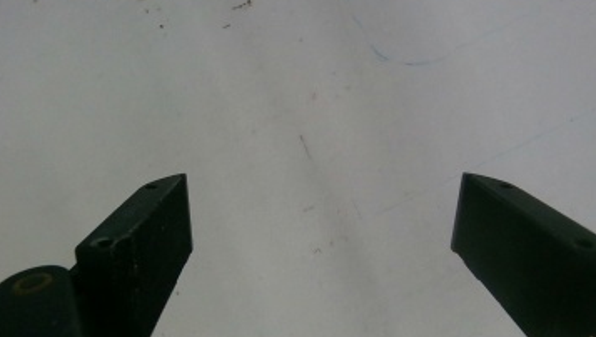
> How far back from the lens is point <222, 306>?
Maybe 230 mm.
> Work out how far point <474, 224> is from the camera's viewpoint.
Point <474, 224> sits about 95 mm away.
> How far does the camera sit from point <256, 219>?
Around 230 mm.
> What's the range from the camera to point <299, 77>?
Looks like 229 mm.
